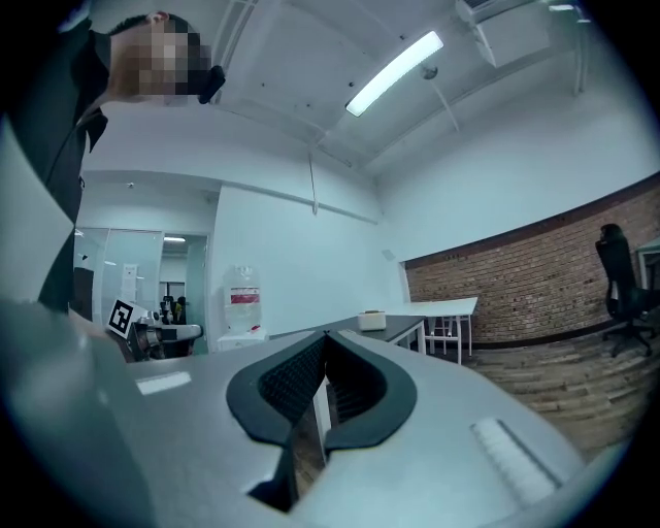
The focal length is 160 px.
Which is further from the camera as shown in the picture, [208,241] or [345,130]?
[208,241]

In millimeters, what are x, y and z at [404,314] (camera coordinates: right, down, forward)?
(762, 545, 1436)

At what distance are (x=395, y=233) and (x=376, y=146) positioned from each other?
4.615 feet

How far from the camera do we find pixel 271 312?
1.232 m

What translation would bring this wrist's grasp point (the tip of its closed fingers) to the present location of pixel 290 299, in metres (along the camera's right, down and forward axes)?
(-0.340, 0.301, 1.243)

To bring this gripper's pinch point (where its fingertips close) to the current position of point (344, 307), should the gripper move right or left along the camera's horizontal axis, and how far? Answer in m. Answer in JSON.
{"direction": "right", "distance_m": 0.183}

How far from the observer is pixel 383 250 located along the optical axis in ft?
7.574

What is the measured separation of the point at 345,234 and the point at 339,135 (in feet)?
4.414

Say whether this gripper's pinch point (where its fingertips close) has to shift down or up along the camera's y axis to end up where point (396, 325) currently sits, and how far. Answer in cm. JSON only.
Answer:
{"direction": "down", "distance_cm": 45.1}

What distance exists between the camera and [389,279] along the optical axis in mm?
2274

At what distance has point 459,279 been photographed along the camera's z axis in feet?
5.402

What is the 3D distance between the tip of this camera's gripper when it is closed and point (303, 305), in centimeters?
137.5

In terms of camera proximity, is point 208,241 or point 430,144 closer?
point 430,144

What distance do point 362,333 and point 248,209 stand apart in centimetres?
140.8

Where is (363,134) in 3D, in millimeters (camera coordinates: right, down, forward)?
(499, -1818, 1875)

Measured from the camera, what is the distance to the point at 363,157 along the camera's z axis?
2236 millimetres

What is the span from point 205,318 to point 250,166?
246.9 cm

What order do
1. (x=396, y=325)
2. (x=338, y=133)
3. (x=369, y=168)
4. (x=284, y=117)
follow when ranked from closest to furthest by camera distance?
(x=396, y=325) → (x=284, y=117) → (x=338, y=133) → (x=369, y=168)

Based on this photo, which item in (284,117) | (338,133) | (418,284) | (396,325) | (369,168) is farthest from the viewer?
(369,168)

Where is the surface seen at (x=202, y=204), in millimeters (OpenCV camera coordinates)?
(-2507, -1098, 2502)

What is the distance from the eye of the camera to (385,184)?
2432 millimetres

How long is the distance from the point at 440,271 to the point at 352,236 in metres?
1.308

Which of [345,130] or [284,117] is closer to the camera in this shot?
[284,117]

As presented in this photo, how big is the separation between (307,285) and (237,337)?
79.7 cm

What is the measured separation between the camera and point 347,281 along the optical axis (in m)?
1.779

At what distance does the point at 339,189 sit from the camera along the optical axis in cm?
199.6

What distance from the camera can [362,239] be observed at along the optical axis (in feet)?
6.911
